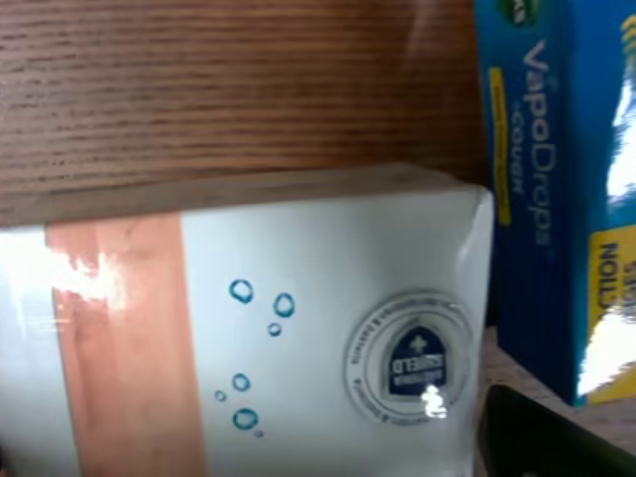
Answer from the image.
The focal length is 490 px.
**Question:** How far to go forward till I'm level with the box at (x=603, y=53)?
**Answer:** 0.9 centimeters

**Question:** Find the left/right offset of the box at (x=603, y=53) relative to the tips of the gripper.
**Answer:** Right 5.6 centimeters

